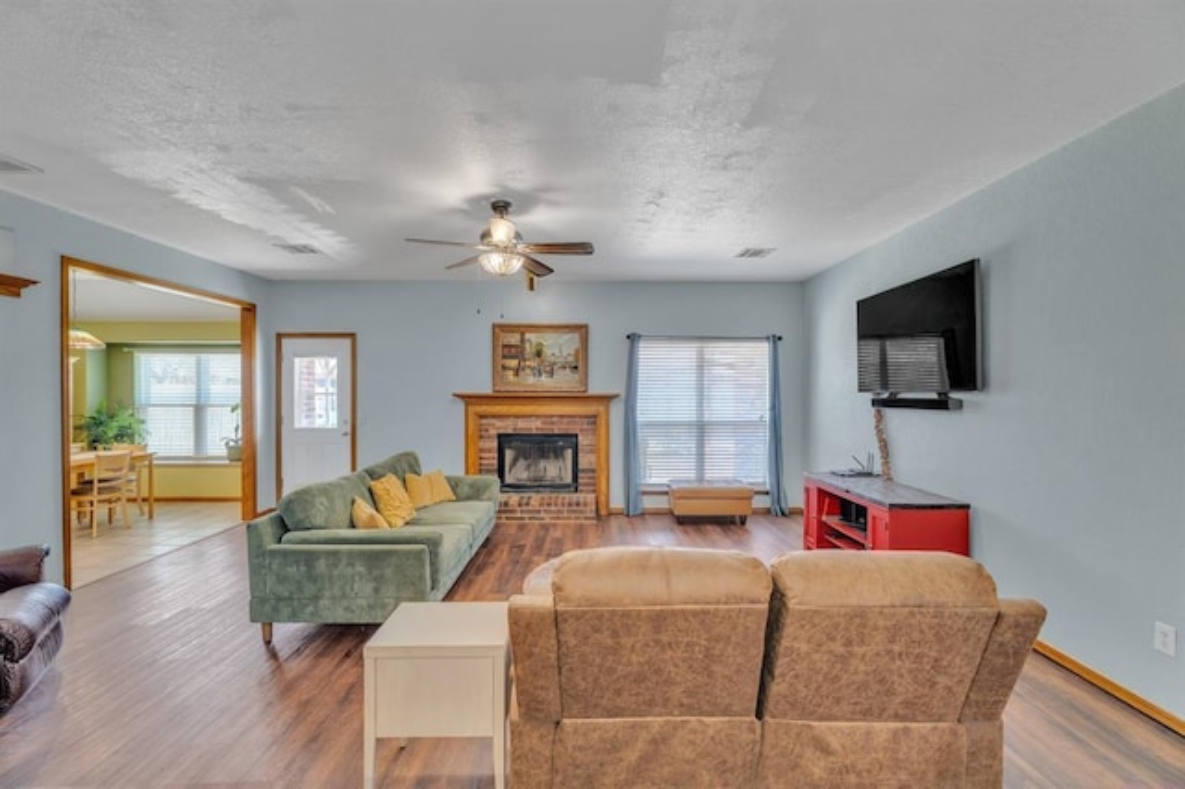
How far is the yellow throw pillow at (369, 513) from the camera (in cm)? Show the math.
Edges: (351, 522), (387, 522)
Actual size: about 22.5 cm
Apparent size = 387 - 351 = 36 px
Focal length: about 600 px
Depth = focal length * actual size / apparent size = 600 * 22.5 / 36 = 375.0 cm
